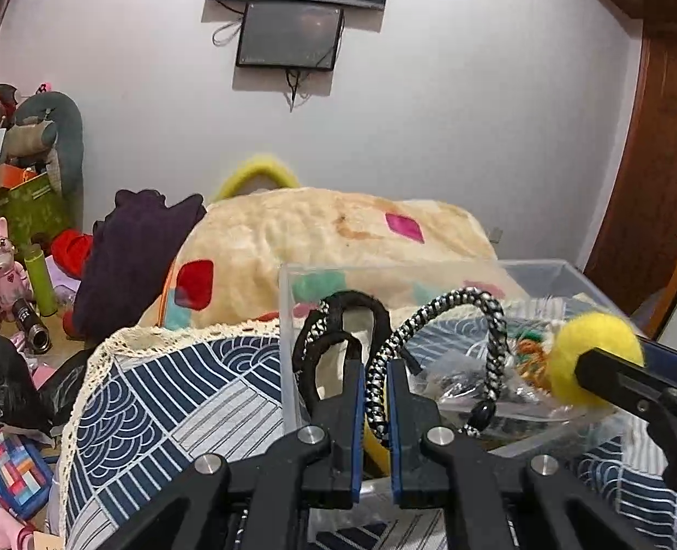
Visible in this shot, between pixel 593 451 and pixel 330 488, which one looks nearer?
pixel 330 488

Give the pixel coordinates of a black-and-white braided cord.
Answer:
(496, 342)

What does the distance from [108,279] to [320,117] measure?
3.625 ft

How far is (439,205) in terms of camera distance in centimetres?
85.3

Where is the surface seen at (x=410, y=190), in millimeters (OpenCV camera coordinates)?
(340, -408, 1551)

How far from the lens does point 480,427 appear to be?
104mm

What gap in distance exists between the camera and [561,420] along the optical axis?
0.12m

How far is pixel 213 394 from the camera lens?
0.720 feet

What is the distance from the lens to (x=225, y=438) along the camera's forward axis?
191mm

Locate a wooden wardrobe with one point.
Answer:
(676, 124)

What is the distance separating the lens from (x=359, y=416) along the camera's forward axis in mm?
88

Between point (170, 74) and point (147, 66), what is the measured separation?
126 millimetres

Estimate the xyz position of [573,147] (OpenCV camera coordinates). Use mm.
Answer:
(1365, -788, 1531)

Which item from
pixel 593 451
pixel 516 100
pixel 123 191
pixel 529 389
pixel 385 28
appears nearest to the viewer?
pixel 529 389

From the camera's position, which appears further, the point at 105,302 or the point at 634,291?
the point at 634,291

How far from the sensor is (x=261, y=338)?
10.93 inches

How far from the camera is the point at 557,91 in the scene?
52.98 inches

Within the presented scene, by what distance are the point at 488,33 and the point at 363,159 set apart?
900 millimetres

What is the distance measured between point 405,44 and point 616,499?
1573mm
